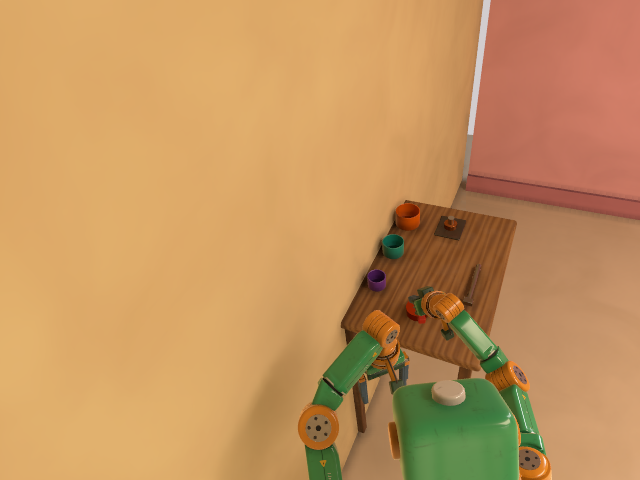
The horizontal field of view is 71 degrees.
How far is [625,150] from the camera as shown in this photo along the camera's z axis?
239.5cm

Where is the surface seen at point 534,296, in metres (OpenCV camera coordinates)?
(1.098, 0.289, 2.282)

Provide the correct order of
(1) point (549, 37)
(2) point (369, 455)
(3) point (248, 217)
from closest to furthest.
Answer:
1. (3) point (248, 217)
2. (2) point (369, 455)
3. (1) point (549, 37)

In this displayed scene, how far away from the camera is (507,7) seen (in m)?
2.201

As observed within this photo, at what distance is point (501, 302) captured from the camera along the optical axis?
2.278 m

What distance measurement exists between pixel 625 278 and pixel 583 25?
1.272m

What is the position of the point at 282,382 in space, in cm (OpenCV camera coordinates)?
(-8.8, 33.4, 104.5)

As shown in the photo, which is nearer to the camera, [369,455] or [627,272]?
[369,455]

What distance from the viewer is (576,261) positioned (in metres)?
2.419

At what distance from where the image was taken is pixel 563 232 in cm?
259.0

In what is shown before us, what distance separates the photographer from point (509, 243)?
1.503 metres

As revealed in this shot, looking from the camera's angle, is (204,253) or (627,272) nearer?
(204,253)

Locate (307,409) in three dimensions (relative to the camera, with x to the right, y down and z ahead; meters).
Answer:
(-0.022, 0.292, 0.769)

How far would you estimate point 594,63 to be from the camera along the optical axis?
86.42 inches

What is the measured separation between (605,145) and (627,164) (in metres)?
0.165

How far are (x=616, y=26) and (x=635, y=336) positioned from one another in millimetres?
1434

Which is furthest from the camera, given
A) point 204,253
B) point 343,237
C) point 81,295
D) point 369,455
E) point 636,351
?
point 636,351

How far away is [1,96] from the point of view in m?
0.376

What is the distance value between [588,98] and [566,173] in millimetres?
466

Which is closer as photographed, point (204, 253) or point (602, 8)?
point (204, 253)

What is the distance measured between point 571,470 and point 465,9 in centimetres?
193.0

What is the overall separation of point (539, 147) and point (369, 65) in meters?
1.885

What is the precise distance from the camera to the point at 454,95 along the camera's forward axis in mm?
2170
